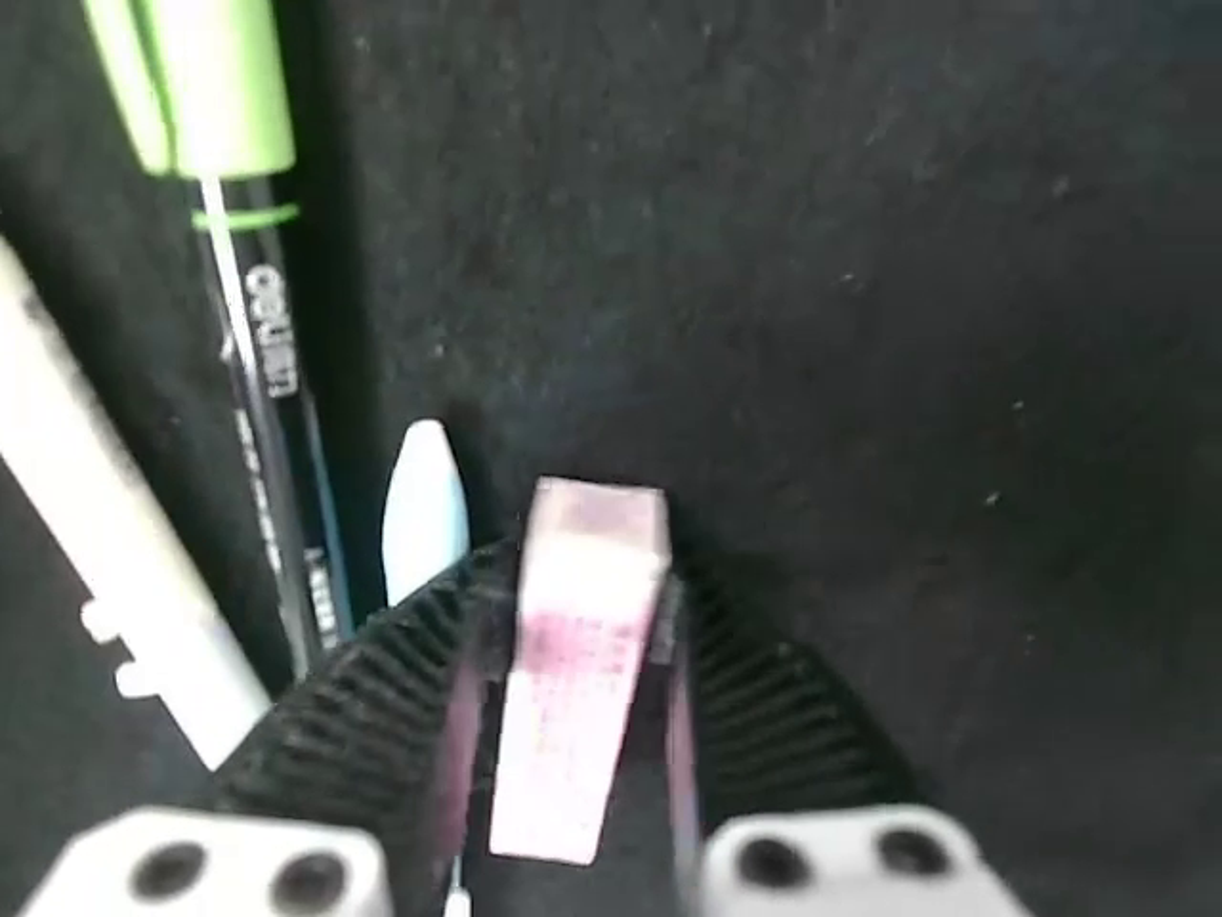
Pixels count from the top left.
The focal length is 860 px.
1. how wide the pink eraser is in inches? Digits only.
0.7
